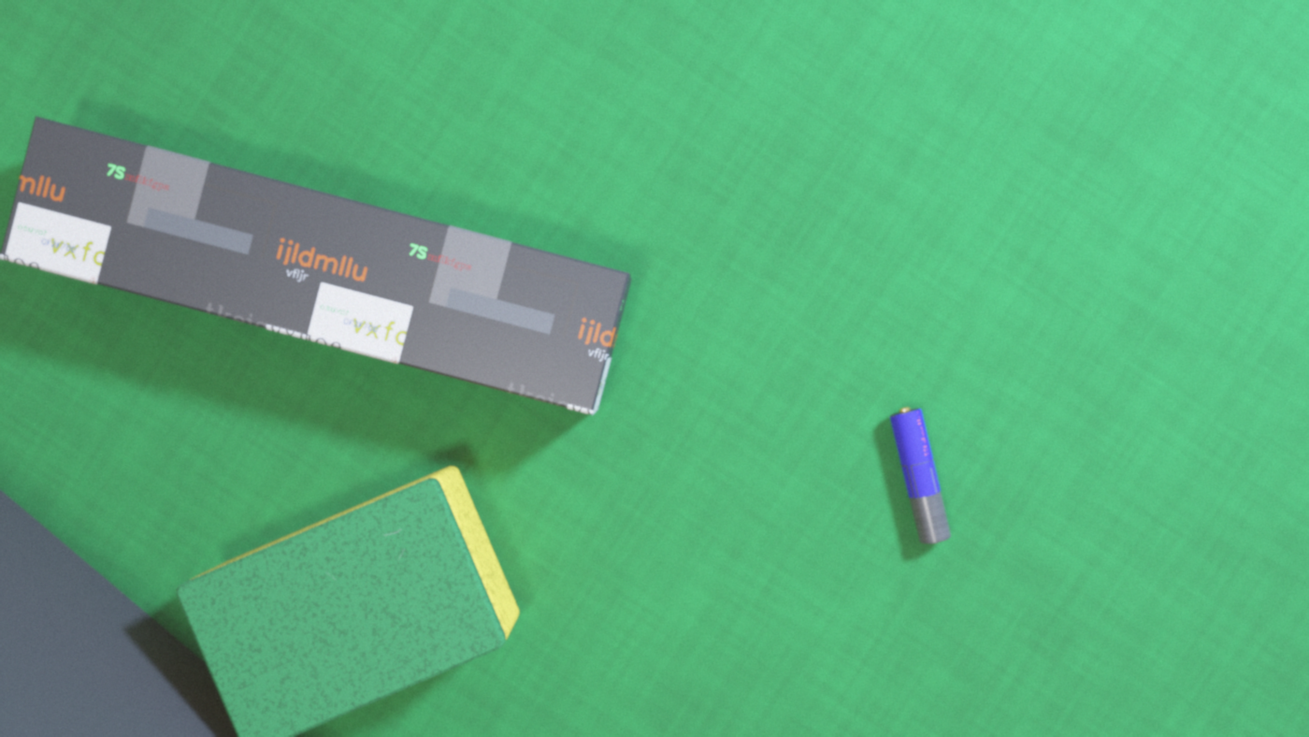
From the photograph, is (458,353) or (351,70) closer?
(458,353)

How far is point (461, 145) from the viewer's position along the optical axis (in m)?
0.374

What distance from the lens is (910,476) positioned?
368 millimetres

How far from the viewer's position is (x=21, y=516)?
0.371 metres

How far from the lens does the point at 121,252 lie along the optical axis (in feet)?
1.117

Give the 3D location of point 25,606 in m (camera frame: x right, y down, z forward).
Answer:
(-0.187, 0.071, 0.331)

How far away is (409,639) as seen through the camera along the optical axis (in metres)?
0.337

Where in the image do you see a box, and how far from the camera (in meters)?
(315,266), 0.341 meters

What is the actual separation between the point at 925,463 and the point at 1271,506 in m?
0.121

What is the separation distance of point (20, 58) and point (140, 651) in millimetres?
201

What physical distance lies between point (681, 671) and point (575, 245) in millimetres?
148

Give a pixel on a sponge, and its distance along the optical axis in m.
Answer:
(351, 608), 0.337 m

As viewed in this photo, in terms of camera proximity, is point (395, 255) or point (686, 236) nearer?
point (395, 255)

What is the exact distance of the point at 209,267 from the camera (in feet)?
1.118

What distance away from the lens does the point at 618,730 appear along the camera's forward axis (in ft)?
1.239

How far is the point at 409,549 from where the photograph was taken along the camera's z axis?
33.7cm

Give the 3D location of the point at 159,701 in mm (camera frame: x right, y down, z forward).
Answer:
(-150, 101, 339)

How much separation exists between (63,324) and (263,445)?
79 millimetres
